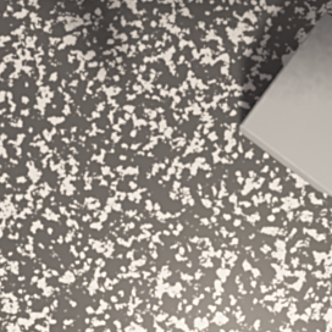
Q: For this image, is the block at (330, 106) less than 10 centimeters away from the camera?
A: Nope
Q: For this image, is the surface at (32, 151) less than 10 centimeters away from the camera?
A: Nope
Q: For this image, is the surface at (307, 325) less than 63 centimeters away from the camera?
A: Yep
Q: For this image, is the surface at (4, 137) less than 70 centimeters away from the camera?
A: Yep
